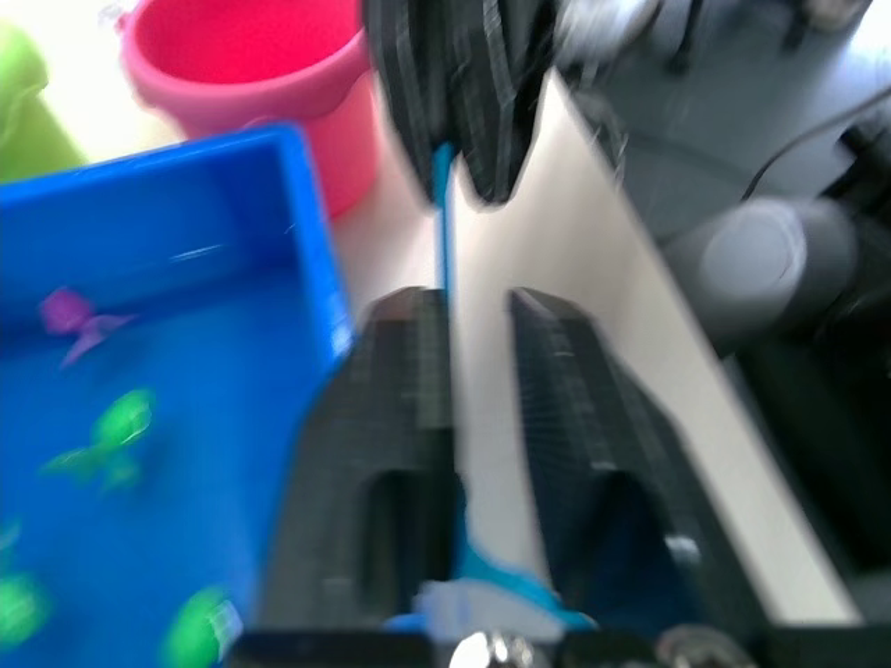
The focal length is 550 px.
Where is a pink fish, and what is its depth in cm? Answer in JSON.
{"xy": [66, 313], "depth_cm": 23.2}
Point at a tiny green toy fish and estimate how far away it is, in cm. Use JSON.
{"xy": [121, 425], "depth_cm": 21.1}
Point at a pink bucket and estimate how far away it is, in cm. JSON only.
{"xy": [295, 77], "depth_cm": 22.3}
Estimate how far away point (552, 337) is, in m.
0.073
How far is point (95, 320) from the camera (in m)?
0.245
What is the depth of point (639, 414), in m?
0.064
